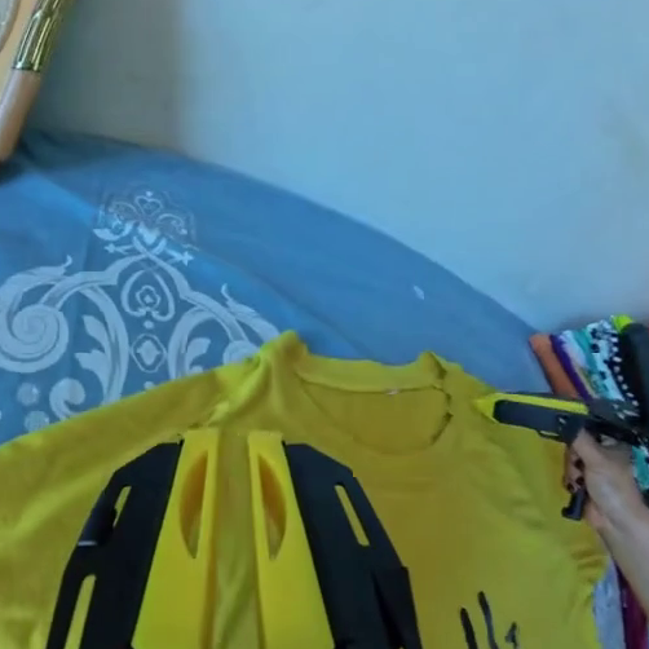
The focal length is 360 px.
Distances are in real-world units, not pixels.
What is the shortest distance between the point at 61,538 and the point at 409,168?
3.590ft

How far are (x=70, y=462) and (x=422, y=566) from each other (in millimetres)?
474

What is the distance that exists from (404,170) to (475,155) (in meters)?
0.220

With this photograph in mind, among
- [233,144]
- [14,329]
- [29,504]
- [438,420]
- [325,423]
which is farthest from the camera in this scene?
[233,144]

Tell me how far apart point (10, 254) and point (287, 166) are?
695 millimetres

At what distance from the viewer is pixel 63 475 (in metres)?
0.256

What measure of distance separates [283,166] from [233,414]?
0.736 metres

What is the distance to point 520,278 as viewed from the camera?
1327 mm

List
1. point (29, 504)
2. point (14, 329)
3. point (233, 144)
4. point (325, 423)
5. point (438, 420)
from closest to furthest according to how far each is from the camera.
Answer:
point (29, 504) < point (14, 329) < point (325, 423) < point (438, 420) < point (233, 144)

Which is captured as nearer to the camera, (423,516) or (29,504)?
(29,504)

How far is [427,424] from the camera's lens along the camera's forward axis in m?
0.638

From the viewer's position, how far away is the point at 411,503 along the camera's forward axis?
0.511 m

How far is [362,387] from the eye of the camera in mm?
590

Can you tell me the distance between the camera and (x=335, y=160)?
3.117 ft

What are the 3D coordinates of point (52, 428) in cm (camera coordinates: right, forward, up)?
(-26.2, 27.6, -8.6)

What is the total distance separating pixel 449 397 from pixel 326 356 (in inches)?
12.27

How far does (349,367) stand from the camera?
60.3cm

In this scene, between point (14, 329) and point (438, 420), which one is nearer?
point (14, 329)

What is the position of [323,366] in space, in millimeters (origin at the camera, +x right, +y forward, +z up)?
(-1, 567, -64)

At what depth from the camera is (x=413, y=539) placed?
0.462 m

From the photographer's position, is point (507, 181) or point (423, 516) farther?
point (507, 181)

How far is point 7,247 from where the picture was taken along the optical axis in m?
0.405

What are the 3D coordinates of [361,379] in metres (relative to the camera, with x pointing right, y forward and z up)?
(0.061, 0.601, -0.087)
